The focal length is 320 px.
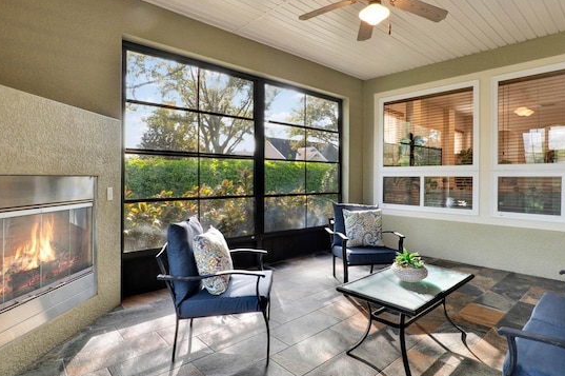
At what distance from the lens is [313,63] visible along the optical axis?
496 centimetres

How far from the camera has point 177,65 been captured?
3653 mm

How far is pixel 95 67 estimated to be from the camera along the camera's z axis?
298 centimetres

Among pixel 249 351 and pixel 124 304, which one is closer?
pixel 249 351

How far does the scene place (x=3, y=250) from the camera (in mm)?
2116

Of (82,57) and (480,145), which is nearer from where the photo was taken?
(82,57)

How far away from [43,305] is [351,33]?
4.11 m

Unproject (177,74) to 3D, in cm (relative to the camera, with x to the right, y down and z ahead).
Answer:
(-121, -132, 365)

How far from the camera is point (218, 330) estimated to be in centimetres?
271

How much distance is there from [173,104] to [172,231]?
1.85 m

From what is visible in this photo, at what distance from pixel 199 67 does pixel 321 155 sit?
7.96ft

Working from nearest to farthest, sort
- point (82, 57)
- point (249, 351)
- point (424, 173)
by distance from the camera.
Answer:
point (249, 351)
point (82, 57)
point (424, 173)

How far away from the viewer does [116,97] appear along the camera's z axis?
314cm

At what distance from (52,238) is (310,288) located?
2.52 meters

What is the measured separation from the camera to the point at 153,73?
348 centimetres

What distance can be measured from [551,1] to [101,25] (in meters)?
4.48

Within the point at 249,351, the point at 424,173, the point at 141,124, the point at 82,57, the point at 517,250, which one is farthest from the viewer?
the point at 424,173

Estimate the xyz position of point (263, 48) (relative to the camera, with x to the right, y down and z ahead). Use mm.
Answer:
(-255, -1924, 4303)

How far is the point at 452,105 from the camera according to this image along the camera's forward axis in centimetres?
481

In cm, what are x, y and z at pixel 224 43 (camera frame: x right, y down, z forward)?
(-72, -180, 390)

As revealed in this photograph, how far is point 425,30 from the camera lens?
3.76m

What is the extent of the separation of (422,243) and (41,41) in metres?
5.36
